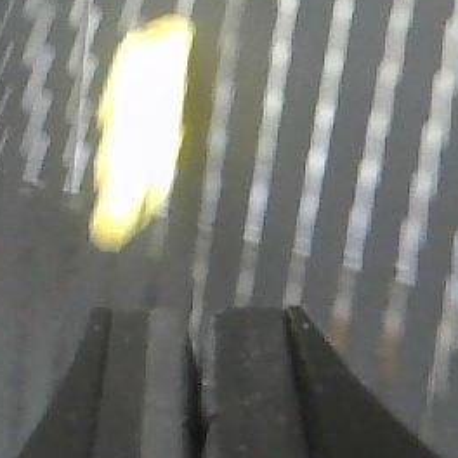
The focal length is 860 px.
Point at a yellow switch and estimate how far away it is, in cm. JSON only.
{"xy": [143, 125], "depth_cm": 25.0}
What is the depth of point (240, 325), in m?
0.106
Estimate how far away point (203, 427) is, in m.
0.087
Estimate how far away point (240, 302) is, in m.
0.288
